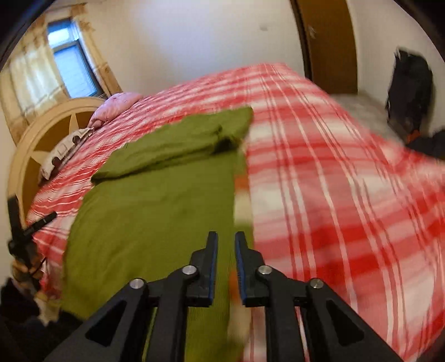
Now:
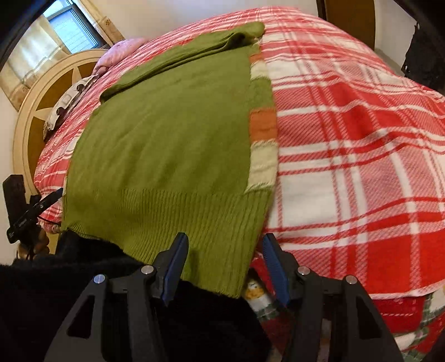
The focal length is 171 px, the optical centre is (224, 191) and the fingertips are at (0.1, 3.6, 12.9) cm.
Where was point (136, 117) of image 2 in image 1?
[127, 235]
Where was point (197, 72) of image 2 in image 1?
[183, 191]
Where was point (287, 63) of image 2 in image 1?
[272, 193]
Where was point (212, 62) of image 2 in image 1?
[198, 178]
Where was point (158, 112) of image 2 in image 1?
[147, 241]
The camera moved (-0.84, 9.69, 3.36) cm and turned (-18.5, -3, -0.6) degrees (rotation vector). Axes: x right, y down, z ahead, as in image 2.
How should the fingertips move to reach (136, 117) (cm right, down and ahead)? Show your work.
Same point in image 1: (127, 235)
Lens distortion: too large to triangulate
Depth by eye ≈ 20.9 cm
Right of the camera ≈ -12.8 cm
Down from the camera ≈ -10.8 cm
Offset = (right, down, depth) − fingertips = (-12.8, -10.8, 20.9) − (0.1, 3.6, 12.9) = (-12.9, -14.4, 8.0) cm
Between the fingers? no
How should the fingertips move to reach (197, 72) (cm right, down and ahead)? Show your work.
Same point in image 1: (183, 191)
Lens distortion: too large to triangulate
Depth by eye ≈ 20.7 cm
Right of the camera ≈ -4.0 cm
Down from the camera ≈ -17.6 cm
Offset = (right, down, depth) − fingertips = (-4.0, -17.6, 20.7) − (0.1, 3.6, 12.9) = (-4.1, -21.2, 7.8) cm
Between the fingers? no
